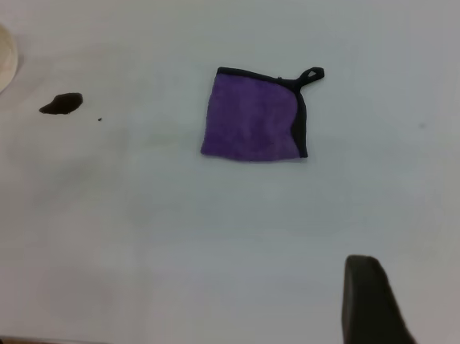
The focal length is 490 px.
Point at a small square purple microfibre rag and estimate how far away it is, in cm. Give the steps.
Position in the image: (256, 111)
Endpoints: (208, 102), (305, 118)
Size in the image = sqrt((305 - 208)**2 + (118 - 102)**2) = 98 px
True size ~ 11.5 cm
Depth = focal length * true size / size in the image = 490 * 11.5 / 98 = 57.5 cm
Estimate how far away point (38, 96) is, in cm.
58.6
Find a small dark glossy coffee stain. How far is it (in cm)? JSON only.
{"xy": [67, 103], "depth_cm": 58.1}
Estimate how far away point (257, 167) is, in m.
0.54
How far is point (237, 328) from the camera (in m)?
0.45
